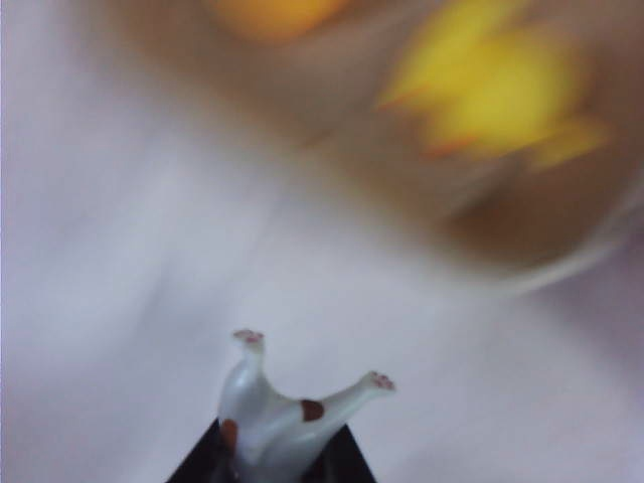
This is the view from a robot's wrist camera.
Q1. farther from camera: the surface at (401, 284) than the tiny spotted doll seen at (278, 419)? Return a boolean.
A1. True

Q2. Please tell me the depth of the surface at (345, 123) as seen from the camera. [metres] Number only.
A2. 0.179

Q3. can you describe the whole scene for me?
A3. at the bottom, dark gripper fingers are holding a little glossy white figure with brown patches, its limbs sticking up. across the top there's a blurry brownish container with a pale rim, holding something bright yellow and something orange. the surface underneath is a plain whitish grey.

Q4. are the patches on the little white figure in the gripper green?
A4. no, they're brown.

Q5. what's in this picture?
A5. a dark gripper holds a small white toy figure with brown spots over a pale surface, near a blurry brownish container with yellow and orange things in it.

